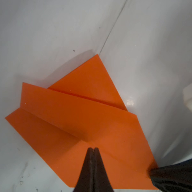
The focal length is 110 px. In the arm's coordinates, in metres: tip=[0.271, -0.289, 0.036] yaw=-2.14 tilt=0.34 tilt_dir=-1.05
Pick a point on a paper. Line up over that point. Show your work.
Paper: pixel (82, 116)
Spot straight below the gripper: (88, 142)
Error right in the image ≈ -0.006 m
Error up in the image ≈ 0.027 m
Image right, in the arm's axes = (cos(yaw), sin(yaw)) = (cos(-2.14), sin(-2.14)) = (-0.539, -0.842)
Image up, in the arm's axes = (-sin(yaw), cos(yaw)) = (0.842, -0.539)
Move = error right × image right + error up × image up = -0.006 × (-0.539, -0.842) + 0.027 × (0.842, -0.539) = (0.026, -0.010) m
Goal = tip + move = (0.271, -0.289) + (0.026, -0.010) = (0.297, -0.299) m
Length of the move = √(0.026² + (-0.010)²) = 0.028 m
Lined up before the move (within 0.02 m)? 0.028 ≥ 0.02, so no
